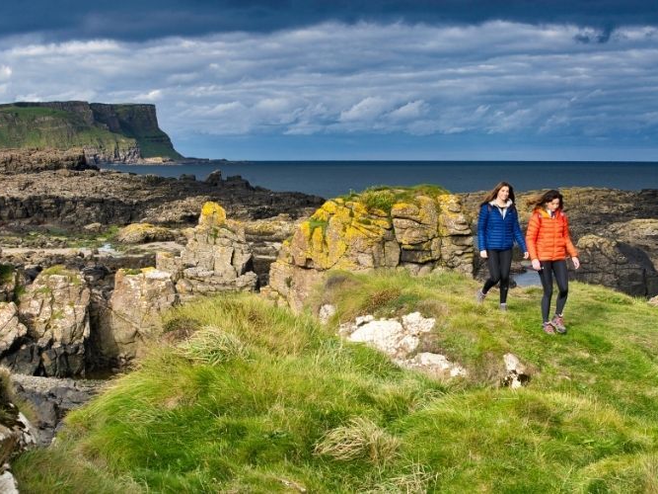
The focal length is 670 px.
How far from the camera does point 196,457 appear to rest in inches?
291

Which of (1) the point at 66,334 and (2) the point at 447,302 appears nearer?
(2) the point at 447,302

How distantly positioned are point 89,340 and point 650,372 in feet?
103

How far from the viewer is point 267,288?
32.0m

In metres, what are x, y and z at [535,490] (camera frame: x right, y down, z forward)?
(2.09, 2.46, 6.85)

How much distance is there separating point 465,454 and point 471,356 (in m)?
4.38

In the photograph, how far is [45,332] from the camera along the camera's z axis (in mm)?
35543

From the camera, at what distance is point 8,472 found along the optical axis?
15.6ft

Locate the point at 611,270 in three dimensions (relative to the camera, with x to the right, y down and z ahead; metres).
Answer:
(17.35, 1.43, 41.65)

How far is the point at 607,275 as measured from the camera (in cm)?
4143

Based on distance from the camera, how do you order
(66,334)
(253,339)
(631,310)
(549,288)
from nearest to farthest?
(253,339)
(549,288)
(631,310)
(66,334)

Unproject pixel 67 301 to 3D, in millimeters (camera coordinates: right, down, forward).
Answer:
(-14171, 2970, 36306)

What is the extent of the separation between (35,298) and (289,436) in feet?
106

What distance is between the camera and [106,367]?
122 feet

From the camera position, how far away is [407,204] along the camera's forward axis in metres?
28.1

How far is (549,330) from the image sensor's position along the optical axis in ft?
42.7

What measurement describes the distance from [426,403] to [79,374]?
30.6 metres

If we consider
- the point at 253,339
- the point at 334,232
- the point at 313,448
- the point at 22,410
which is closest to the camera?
the point at 22,410

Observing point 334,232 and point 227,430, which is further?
point 334,232

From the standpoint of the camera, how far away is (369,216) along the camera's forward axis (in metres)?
27.7

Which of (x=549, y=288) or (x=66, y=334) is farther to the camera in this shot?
(x=66, y=334)

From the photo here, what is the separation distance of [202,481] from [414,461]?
2.34 meters

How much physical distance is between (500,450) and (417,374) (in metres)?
3.22
